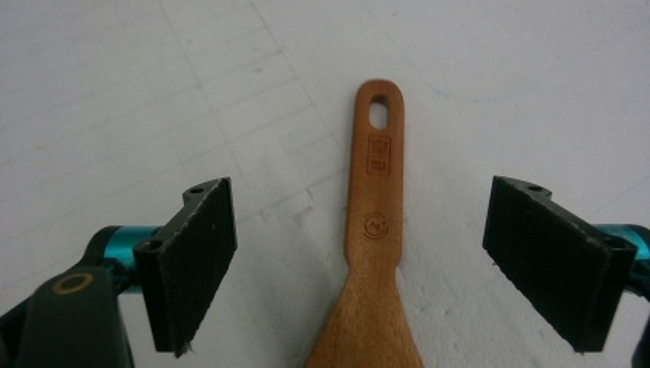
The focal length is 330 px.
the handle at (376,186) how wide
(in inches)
Approximately 0.9 inches.
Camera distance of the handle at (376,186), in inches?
It's 5.8 inches away.
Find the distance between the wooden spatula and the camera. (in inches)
It's roughly 5.0 inches from the lens.
